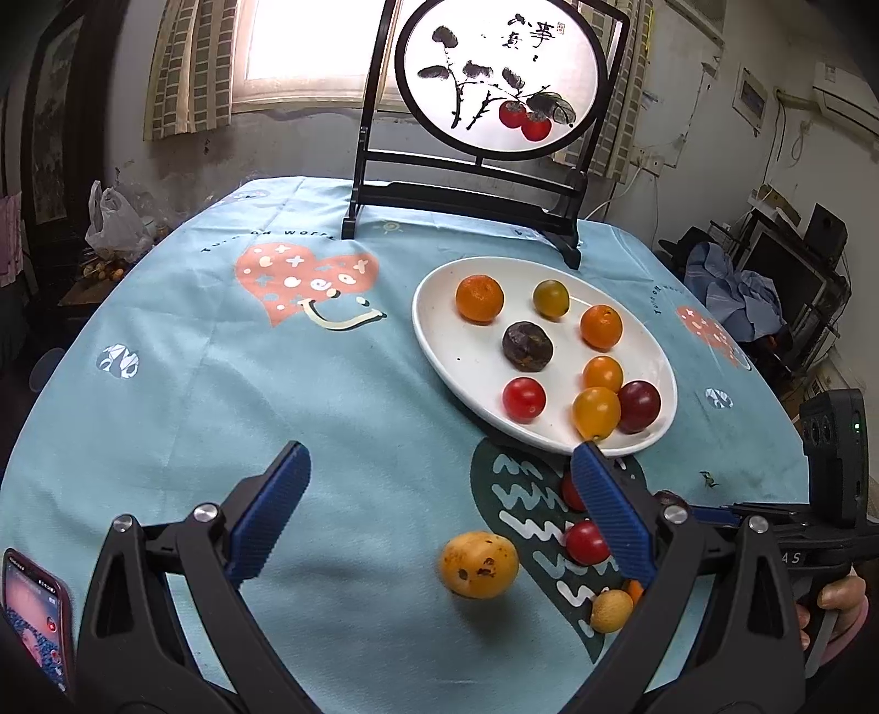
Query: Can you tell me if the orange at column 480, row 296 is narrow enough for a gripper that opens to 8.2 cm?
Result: Yes.
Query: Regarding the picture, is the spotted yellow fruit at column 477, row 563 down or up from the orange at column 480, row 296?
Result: down
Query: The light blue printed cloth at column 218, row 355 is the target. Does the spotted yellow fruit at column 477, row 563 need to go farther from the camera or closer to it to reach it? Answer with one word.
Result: farther
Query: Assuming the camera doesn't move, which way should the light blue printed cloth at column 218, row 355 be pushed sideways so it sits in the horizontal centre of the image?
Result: right
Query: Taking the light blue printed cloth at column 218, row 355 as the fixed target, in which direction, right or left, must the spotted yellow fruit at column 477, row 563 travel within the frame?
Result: left
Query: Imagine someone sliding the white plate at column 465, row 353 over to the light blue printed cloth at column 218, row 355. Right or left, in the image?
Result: left
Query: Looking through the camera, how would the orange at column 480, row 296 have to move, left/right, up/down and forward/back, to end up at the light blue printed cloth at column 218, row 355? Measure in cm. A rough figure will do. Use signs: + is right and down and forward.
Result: -21, +5, -7
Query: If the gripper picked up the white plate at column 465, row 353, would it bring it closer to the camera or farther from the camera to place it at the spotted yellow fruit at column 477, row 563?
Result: closer
